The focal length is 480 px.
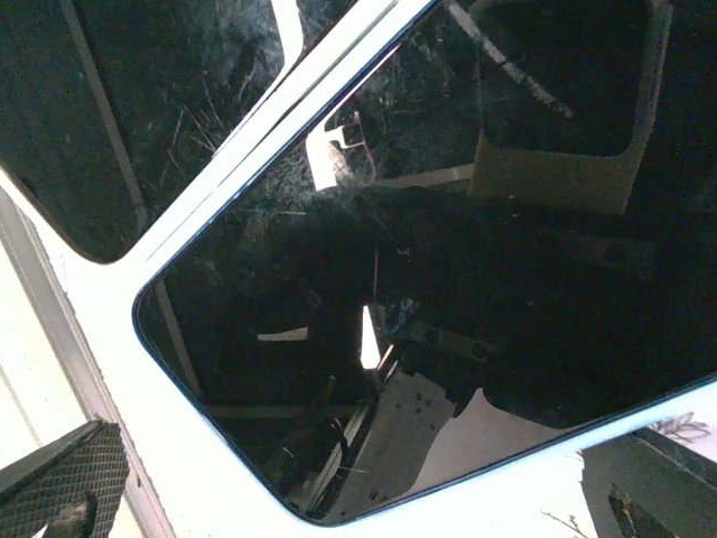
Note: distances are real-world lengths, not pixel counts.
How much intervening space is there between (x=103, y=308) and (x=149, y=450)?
0.150 ft

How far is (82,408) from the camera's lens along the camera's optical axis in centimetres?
14.4

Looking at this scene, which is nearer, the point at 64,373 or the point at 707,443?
the point at 707,443

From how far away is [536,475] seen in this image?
10.3 cm

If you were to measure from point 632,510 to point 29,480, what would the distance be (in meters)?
0.10

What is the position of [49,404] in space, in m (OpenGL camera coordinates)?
(-0.097, -0.042, -0.146)

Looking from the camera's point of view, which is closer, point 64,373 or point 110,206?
point 110,206

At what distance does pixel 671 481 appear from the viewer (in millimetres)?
71

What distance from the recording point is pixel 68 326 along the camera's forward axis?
133mm

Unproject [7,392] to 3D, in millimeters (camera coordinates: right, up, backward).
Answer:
(-111, -39, -147)

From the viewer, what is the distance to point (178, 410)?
5.13 inches

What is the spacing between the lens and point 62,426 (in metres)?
0.15

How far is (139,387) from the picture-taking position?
0.432 feet

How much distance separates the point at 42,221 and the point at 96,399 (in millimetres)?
62

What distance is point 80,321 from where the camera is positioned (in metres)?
0.13

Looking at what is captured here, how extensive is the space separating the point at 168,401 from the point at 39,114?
3.04 inches

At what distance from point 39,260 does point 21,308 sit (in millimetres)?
20

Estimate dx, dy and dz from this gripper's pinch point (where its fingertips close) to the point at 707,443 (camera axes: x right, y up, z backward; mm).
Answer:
(65, 2, 5)

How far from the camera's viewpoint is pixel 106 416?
0.463 ft

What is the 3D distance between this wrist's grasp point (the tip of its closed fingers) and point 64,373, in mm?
98

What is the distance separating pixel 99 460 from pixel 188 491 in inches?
2.55

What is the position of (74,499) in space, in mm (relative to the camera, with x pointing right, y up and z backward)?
(-47, -38, -78)

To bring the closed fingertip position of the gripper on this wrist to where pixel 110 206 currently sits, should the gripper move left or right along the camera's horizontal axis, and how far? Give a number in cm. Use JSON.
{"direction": "left", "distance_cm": 5.1}
